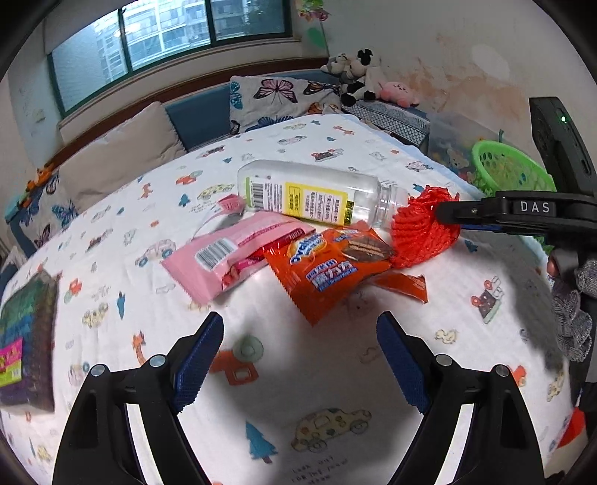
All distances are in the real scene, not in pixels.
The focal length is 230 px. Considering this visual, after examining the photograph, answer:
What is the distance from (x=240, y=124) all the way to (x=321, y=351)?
1054mm

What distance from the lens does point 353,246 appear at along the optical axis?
15.7 cm

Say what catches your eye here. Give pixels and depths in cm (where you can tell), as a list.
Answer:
- green basket (510, 168)
- clear plastic bottle (317, 194)
- dark multicoloured book (22, 336)
- orange snack wrapper (328, 268): 14.0 cm
- pink wrapper (224, 257): 16.7 cm
- red mesh net (421, 231)

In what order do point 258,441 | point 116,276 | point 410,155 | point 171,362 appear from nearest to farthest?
point 171,362
point 258,441
point 116,276
point 410,155

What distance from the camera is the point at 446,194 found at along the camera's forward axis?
16.8cm

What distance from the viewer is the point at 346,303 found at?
0.169 meters

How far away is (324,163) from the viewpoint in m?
0.306

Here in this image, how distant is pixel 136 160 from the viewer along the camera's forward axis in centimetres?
72.4

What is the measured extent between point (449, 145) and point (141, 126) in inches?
48.52

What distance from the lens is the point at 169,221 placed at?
0.822 feet

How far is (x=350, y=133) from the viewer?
14.98 inches

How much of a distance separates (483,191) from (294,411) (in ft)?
1.220

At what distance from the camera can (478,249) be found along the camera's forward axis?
0.189m

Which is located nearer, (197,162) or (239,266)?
(239,266)

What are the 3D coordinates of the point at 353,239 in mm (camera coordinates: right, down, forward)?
(41, -11, 166)

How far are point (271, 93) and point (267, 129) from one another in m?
0.677

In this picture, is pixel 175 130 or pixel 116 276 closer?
pixel 116 276

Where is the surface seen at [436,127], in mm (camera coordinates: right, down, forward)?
(525, -478, 653)
